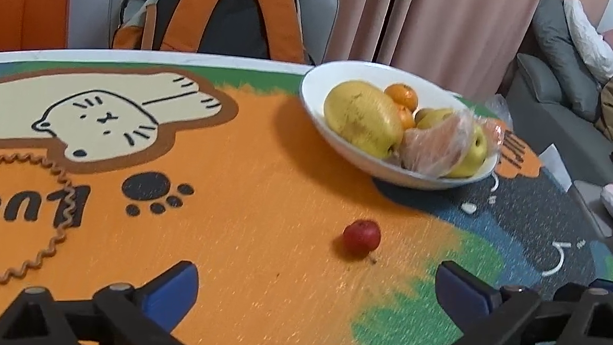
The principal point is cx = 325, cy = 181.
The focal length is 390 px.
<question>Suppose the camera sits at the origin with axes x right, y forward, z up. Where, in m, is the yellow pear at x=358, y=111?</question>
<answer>0.033, 0.305, 0.049</answer>
